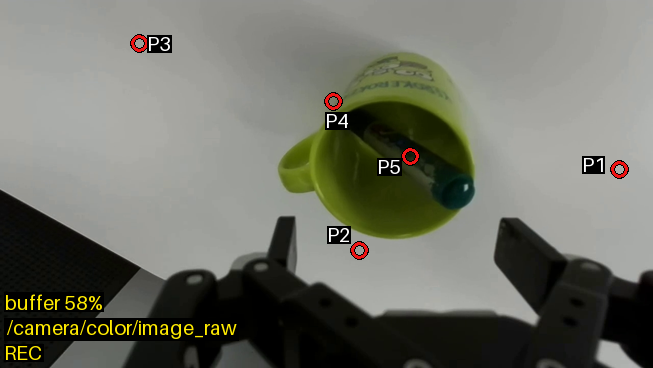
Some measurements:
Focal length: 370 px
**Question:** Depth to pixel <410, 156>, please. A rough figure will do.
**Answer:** Roughly 8 in from the viewpoint.

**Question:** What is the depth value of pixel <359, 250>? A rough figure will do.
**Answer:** Approximately 14 in.

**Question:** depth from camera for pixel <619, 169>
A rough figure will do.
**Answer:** Around 10 in.

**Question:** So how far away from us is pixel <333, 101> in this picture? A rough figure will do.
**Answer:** The depth is 11 in.

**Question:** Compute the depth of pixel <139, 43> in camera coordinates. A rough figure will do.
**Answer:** Roughly 11 in.

